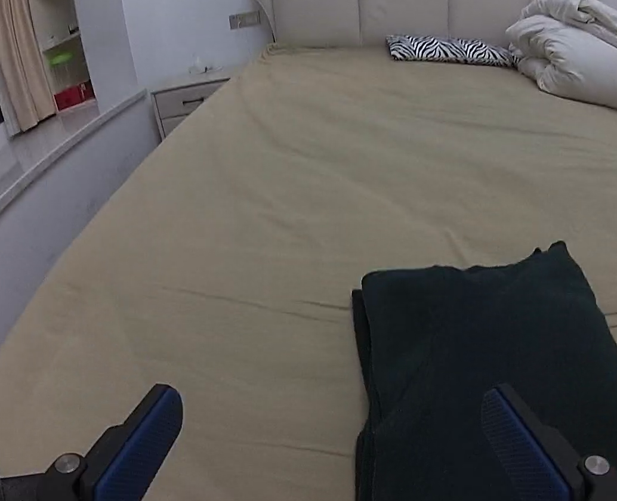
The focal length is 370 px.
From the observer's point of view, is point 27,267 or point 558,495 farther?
point 27,267

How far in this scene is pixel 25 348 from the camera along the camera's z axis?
296 millimetres

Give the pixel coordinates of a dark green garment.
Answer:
(441,393)

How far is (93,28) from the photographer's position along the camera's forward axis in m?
1.838

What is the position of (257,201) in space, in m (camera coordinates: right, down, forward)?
(-0.067, -0.065, 0.477)

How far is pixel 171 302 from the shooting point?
33.6 centimetres

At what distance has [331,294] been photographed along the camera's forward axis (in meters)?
0.332

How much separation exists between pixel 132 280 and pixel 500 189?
0.502 m

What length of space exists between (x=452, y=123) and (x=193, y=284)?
633mm

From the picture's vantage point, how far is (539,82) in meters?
1.145

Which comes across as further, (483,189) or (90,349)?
(483,189)

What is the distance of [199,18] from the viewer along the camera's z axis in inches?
83.06

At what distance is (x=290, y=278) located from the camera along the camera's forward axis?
1.153 feet

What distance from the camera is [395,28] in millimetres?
1862

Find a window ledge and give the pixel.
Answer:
[2,188]

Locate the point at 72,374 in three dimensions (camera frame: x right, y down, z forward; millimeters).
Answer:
(-219, 108, 271)

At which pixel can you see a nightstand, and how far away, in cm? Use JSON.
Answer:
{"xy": [187, 102], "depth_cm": 206.2}

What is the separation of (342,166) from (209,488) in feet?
1.534

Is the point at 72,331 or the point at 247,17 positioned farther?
the point at 247,17

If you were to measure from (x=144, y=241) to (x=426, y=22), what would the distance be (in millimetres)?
2114

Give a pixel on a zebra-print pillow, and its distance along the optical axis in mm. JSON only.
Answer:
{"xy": [449, 49], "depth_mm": 1556}

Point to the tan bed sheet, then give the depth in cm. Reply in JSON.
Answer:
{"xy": [330, 200], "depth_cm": 46.9}
